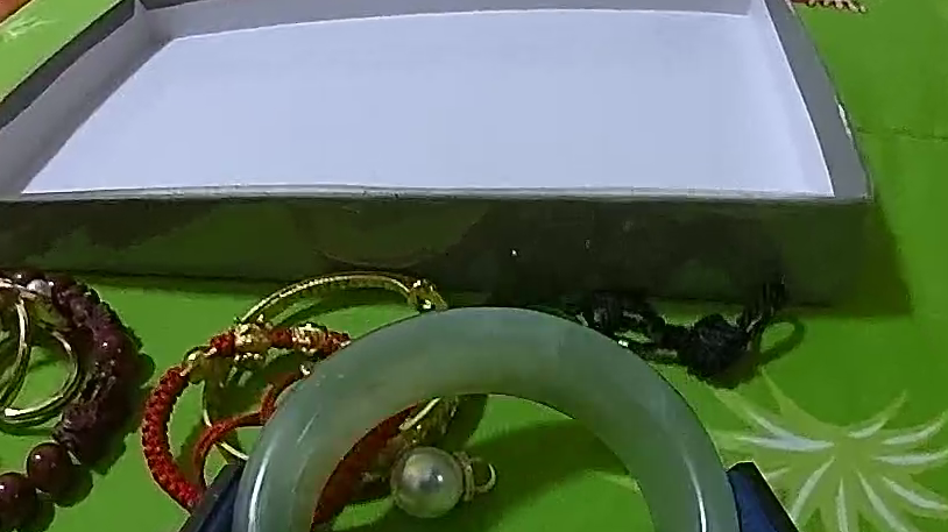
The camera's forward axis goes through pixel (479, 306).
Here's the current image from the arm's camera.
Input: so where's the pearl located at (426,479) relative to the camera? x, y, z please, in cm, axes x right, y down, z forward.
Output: (-1.1, 3.4, 12.8)
